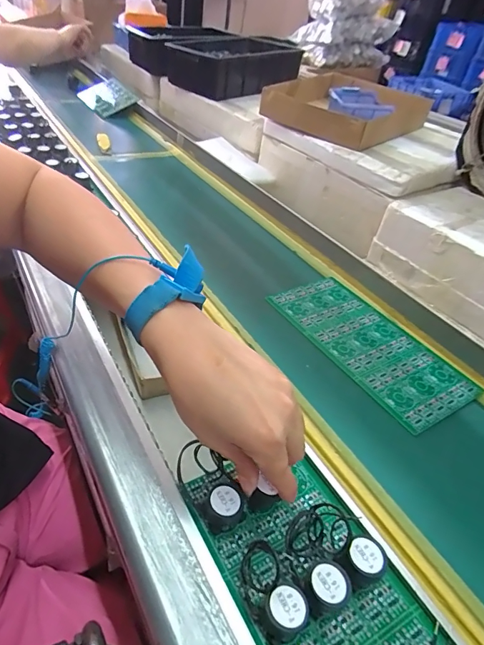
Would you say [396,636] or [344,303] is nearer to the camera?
[396,636]

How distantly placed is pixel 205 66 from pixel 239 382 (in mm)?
914

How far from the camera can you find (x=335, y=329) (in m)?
0.45

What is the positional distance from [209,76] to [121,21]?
668mm

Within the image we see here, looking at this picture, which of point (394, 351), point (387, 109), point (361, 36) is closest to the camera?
point (394, 351)

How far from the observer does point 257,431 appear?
0.23m

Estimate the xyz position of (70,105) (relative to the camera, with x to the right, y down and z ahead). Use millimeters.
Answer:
(-426, -534, 950)

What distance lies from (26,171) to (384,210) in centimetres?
49.6

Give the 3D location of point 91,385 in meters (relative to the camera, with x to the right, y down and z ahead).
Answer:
(-0.132, 0.055, 0.340)

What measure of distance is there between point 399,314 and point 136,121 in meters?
0.76

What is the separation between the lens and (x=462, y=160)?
0.65 m

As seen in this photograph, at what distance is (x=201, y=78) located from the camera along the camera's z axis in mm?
930

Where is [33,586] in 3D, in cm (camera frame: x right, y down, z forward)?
(-20.1, 25.3, 36.8)

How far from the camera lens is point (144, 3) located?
132.8cm

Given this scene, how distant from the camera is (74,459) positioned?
1.465 ft

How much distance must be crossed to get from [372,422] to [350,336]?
10.2cm

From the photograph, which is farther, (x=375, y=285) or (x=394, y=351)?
(x=375, y=285)

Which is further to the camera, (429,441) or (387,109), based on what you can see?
(387,109)

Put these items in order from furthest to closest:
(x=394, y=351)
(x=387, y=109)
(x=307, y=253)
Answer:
1. (x=387, y=109)
2. (x=307, y=253)
3. (x=394, y=351)

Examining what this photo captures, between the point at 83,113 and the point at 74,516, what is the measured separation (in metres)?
0.91

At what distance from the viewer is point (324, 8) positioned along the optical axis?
6.177 ft

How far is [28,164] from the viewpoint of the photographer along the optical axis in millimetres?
307

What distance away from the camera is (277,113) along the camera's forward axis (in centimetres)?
74.4
